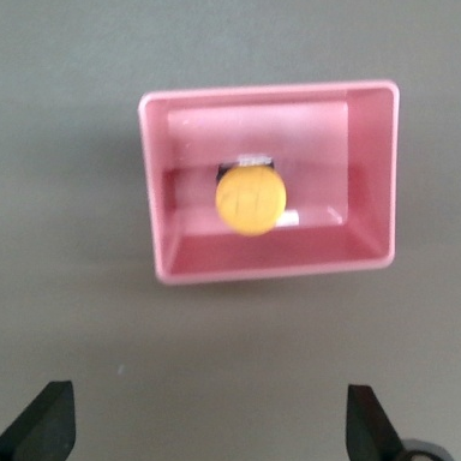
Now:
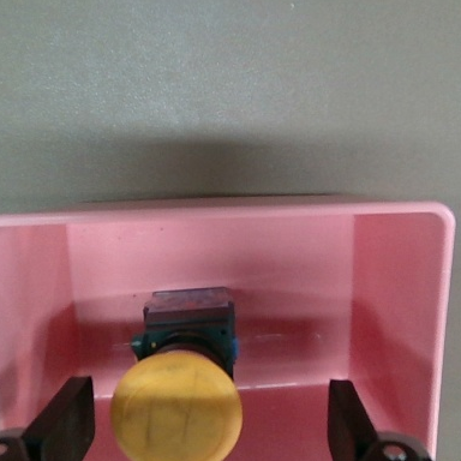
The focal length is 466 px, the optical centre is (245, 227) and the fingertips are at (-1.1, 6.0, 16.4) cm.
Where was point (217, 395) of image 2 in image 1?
[273, 183]
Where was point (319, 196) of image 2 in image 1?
[324, 82]
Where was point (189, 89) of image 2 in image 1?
[241, 30]
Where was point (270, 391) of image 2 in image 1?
[298, 229]
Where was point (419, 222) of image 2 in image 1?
[379, 96]
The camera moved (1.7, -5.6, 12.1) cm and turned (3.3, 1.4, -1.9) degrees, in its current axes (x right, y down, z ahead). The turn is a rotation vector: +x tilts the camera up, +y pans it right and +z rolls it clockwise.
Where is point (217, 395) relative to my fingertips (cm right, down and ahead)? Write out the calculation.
In image 1: (273, 183)
Lens distortion: small
With the camera's turn undone = (273, 183) rotated by (-3.3, -1.4, 1.9) degrees = (262, 211)
Shift in y = 211 - 395 = -184 px
Pixels from centre = 211 - 227 = -16 px
Depth = (focal length · move down - pixels from centre · move ahead) / shift = (466 · (-5.6) - (-16) · 12.1) / (-184) = (-2609.6 - (-193.6)) / (-184) = -2416 / (-184) = 13.1 cm
Right of the camera = (x - centre x) · depth / focal length = (217 - 245) · 13.1 / 466 = -0.8 cm
Down from the camera = (y - centre y) · depth / focal length = (395 - 227) · 13.1 / 466 = 4.7 cm
From the fingertips = (right, down, depth) - fingertips = (-0.8, 4.7, 13.1) - (-1.1, 6.0, 16.4) = (0.3, -1.3, -3.3) cm
Between the fingers? maybe
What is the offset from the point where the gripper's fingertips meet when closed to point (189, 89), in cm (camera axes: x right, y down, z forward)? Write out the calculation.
In image 1: (241, 30)
Lens distortion: small
With the camera's turn undone = (241, 30) rotated by (-3.3, -1.4, 1.9) degrees = (236, 61)
Shift in x = 236 - 189 = 47 px
Pixels from centre = 236 - 245 = -9 px
Depth = (focal length · move right - pixels from centre · move ahead) / shift = (466 · 1.7 - (-9) · 12.1) / 47 = (792.2 - (-108.9)) / 47 = 901.1 / 47 = 19.2 cm
Right of the camera = (x - centre x) · depth / focal length = (189 - 245) · 19.2 / 466 = -2.3 cm
Down from the camera = (y - centre y) · depth / focal length = (89 - 227) · 19.2 / 466 = -5.7 cm
From the fingertips = (right, down, depth) - fingertips = (-2.3, -5.7, 19.2) - (-1.1, 6.0, 16.4) = (-1.2, -11.7, 2.8) cm
Between the fingers? no
